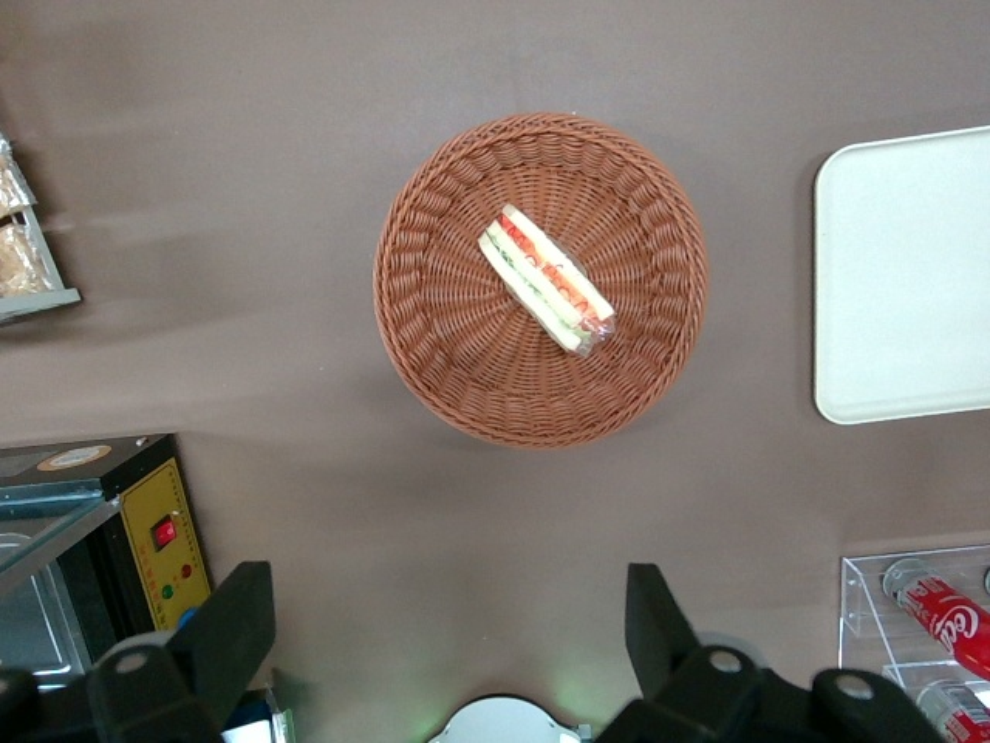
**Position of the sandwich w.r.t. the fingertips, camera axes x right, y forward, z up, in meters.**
(0.049, 0.320, 0.133)

